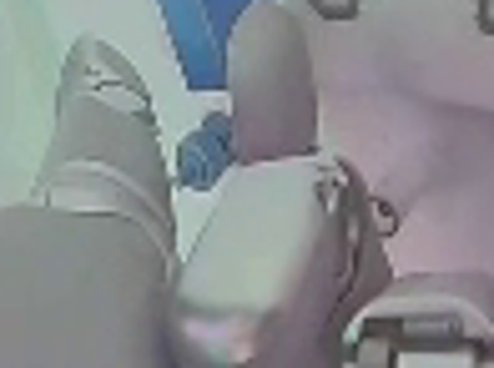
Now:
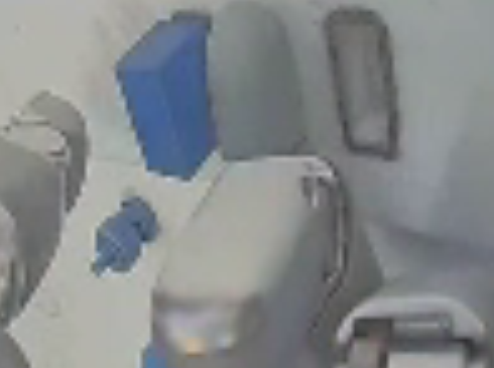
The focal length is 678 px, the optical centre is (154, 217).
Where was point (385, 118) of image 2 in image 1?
out of view
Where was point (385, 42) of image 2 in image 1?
out of view
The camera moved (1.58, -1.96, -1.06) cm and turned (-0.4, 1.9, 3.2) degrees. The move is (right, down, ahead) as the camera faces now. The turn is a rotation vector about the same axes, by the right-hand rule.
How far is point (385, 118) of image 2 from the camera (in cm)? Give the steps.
Same point in image 1: out of view, so can't triangulate
Depth by eye ≈ 11.2 cm
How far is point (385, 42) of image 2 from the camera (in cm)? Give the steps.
Same point in image 1: out of view, so can't triangulate
Depth by eye ≈ 10.3 cm
